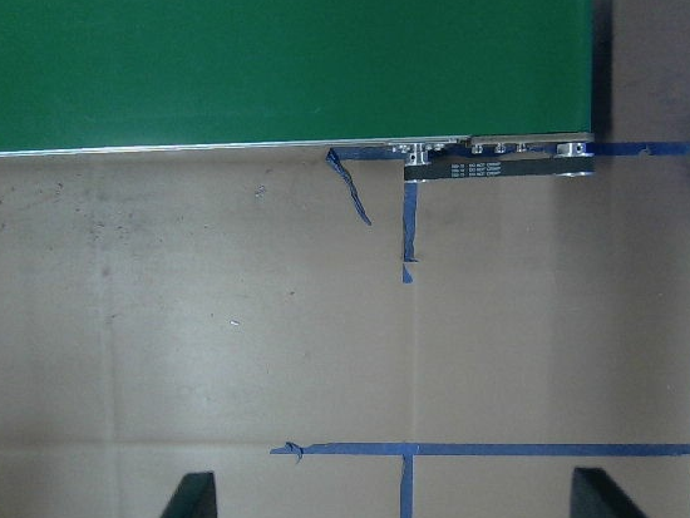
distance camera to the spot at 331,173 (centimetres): 45.8
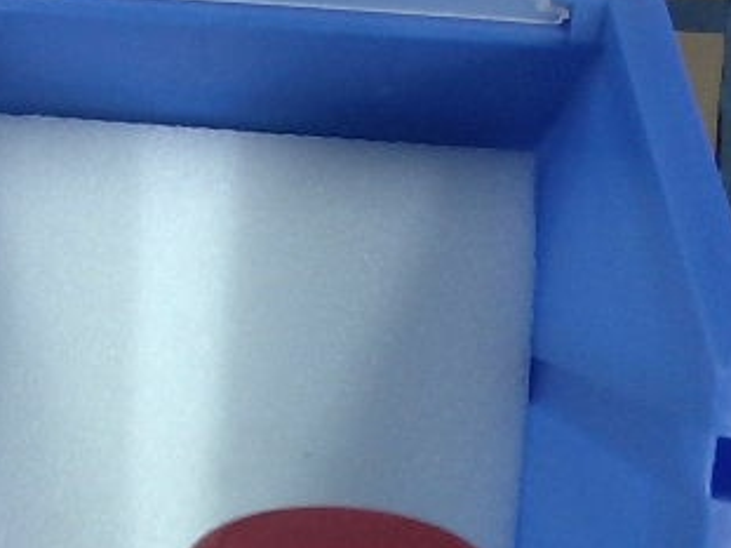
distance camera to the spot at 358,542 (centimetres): 14.4
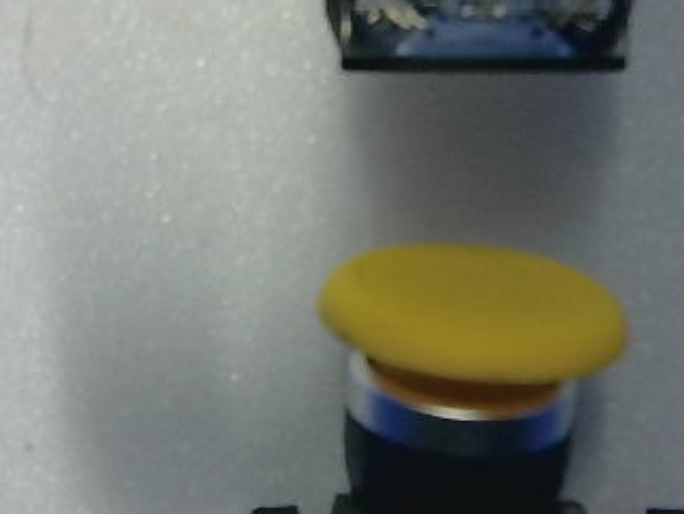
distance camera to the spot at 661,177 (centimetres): 13.9
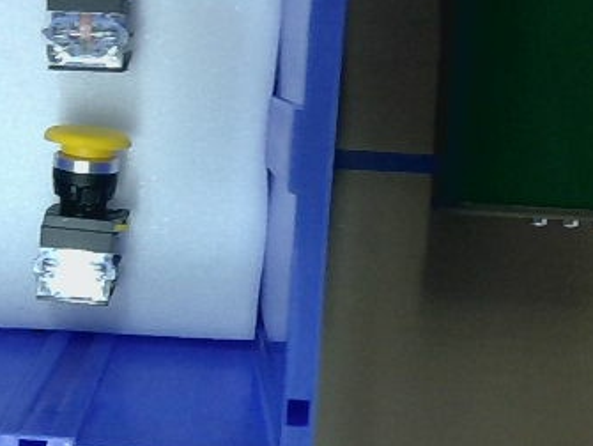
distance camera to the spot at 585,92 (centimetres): 35.8
